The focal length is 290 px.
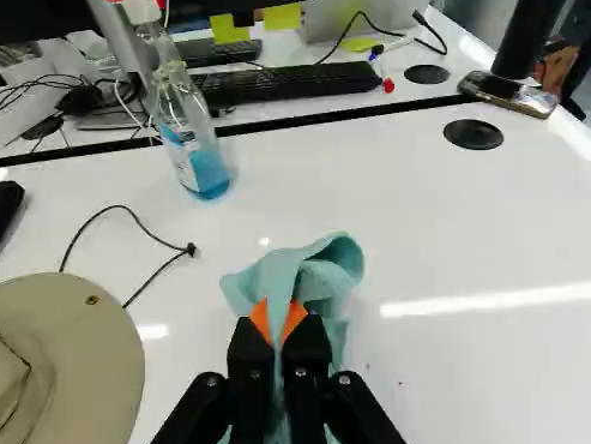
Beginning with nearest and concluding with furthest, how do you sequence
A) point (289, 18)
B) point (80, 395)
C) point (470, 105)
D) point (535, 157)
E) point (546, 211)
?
point (80, 395), point (546, 211), point (535, 157), point (470, 105), point (289, 18)

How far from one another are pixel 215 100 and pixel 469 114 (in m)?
0.479

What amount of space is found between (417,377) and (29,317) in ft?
1.380

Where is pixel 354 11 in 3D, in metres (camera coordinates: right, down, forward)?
(0.140, -0.506, 0.767)

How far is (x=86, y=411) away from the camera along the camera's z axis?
224 mm

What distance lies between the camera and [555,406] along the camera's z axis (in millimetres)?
236

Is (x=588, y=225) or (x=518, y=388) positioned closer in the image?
(x=518, y=388)

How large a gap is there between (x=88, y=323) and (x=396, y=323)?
0.334m

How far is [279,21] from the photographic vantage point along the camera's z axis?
643mm

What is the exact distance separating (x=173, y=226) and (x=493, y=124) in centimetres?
55.5

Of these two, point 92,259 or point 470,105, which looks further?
point 470,105

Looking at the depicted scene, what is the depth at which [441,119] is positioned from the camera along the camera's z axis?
549mm

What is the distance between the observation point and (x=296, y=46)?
2.701 ft

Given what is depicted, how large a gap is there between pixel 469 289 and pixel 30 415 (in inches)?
17.18

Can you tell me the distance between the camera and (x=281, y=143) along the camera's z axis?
0.527 m

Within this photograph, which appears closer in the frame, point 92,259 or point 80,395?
point 80,395

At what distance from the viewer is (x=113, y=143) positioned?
554mm

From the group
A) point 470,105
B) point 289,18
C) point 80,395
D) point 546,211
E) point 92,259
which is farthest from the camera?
point 289,18

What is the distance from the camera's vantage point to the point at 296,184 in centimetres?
45.2

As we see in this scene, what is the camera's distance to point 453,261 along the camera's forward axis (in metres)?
0.344

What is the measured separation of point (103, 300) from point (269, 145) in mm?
356

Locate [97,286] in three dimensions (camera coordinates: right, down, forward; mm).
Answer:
(-244, 78, 329)

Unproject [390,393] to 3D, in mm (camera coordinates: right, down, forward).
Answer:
(86, 154, 247)
